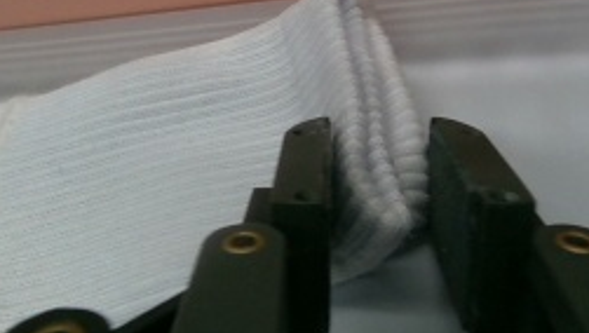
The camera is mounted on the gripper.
> Depth check: which is nearer the camera, point <585, 137> or point <503, 26>?
point <585, 137>
> I need to know: is point <346, 298> over 2 inches from the camera? Yes or no?
Yes.
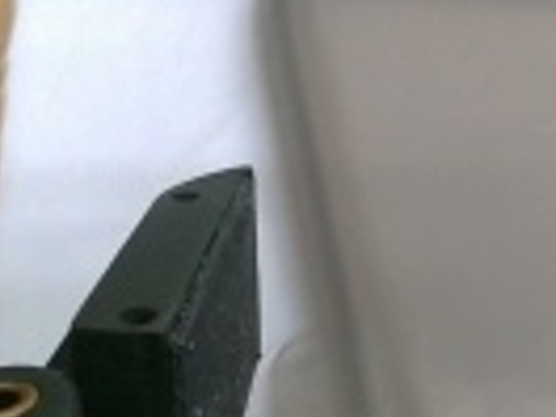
> I need to know: is point <128, 128> over 3 inches from the camera? Yes or no?
Yes.
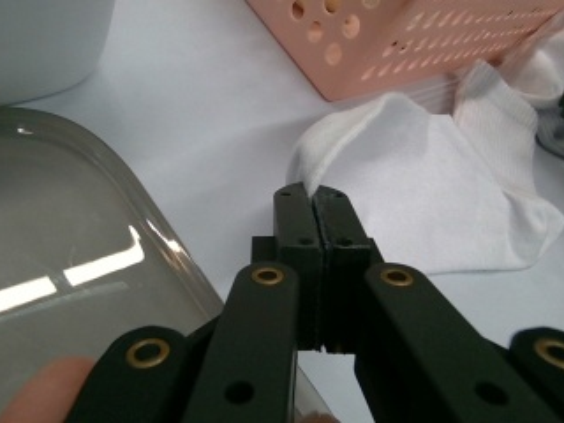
> I need to know: is point <524, 182> over 6 inches from the camera? Yes or no?
Yes.
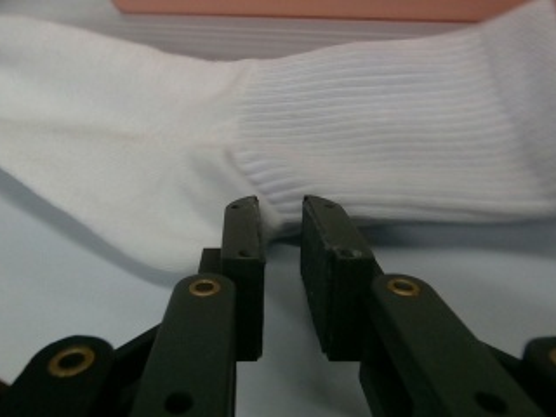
> I need to know: is point <449, 310> over 3 inches from the camera? Yes or no?
No.
